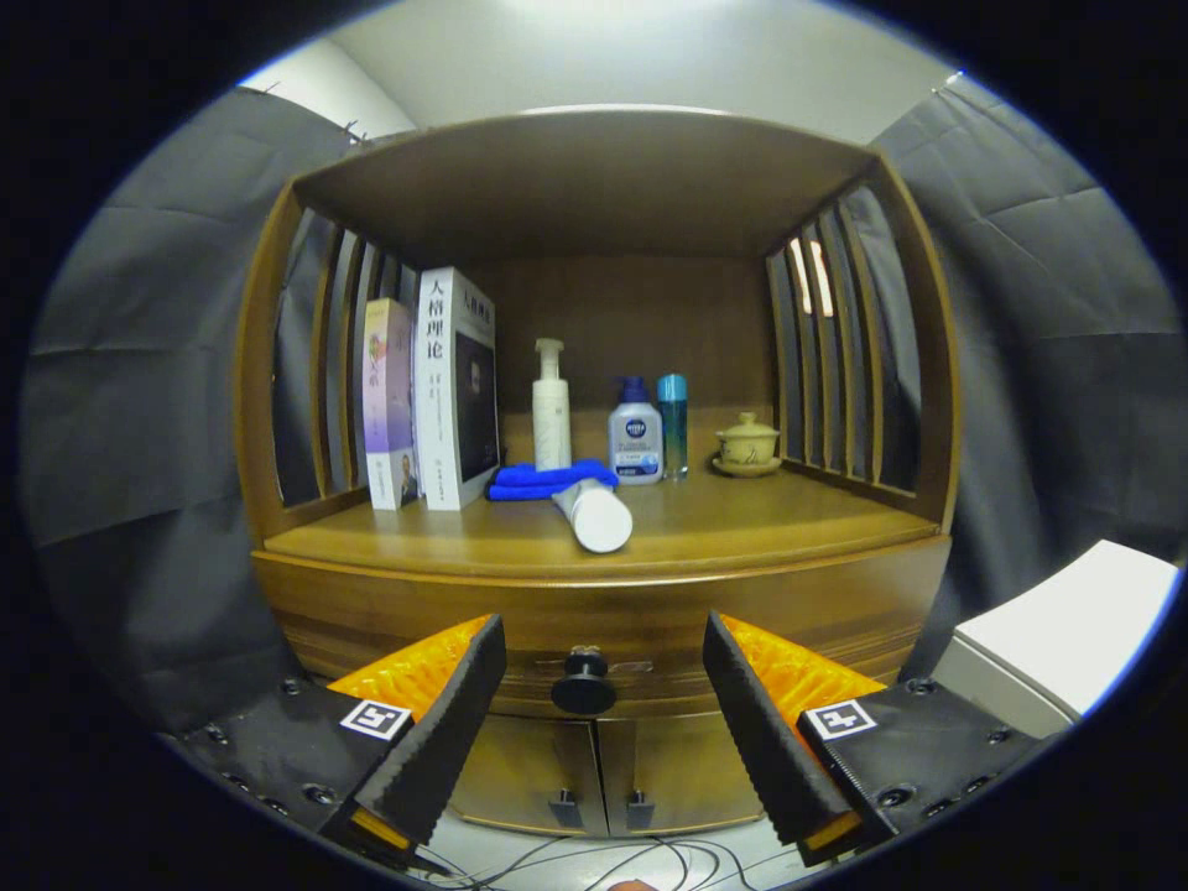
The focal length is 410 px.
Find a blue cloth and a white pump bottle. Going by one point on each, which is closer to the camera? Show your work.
Blue cloth: pixel (524, 484), depth ≈ 40.9 cm
White pump bottle: pixel (551, 391), depth ≈ 46.4 cm
Compare the depths: 40.9 < 46.4
Closer: blue cloth
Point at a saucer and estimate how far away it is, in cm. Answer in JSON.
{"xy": [766, 468], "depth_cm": 47.1}
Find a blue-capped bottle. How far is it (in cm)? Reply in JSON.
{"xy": [634, 418], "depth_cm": 45.7}
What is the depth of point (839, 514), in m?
0.30
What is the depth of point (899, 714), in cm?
5.6
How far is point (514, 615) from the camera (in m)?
0.22
